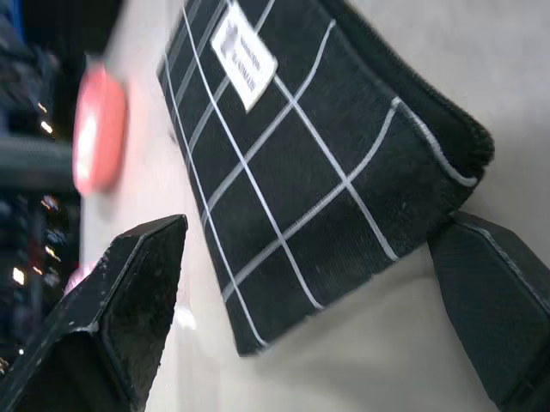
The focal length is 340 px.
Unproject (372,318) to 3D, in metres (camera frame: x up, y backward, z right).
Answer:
(-0.035, -0.108, 0.032)

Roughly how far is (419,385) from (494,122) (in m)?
0.07

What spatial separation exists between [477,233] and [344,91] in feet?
0.17

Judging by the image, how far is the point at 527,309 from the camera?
6.0cm

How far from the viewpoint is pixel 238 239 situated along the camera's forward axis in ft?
0.48

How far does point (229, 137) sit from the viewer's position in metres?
0.14

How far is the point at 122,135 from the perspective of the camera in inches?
15.24

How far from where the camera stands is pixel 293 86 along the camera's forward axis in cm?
11.5

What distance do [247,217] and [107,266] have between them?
0.08 m

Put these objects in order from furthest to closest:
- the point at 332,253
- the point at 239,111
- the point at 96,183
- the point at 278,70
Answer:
the point at 96,183
the point at 239,111
the point at 278,70
the point at 332,253

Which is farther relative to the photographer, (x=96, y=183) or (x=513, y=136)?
(x=96, y=183)

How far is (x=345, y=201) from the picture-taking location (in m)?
0.09

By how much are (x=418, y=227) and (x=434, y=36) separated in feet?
0.20

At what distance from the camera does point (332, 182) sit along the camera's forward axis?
98 mm

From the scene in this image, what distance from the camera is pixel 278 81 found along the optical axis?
0.12m

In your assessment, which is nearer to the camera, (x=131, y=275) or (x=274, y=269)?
(x=131, y=275)

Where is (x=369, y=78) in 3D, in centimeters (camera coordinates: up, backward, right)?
(3.6, -9.3, 2.7)

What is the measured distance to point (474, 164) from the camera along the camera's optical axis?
0.08 meters

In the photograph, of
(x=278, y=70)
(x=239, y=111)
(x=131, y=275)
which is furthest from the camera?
(x=239, y=111)

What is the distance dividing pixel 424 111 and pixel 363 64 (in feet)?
0.08

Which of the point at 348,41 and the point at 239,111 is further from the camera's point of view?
the point at 239,111

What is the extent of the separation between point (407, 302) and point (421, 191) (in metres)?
0.04

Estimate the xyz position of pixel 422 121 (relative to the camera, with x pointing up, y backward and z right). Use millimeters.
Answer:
(21, -80, 36)
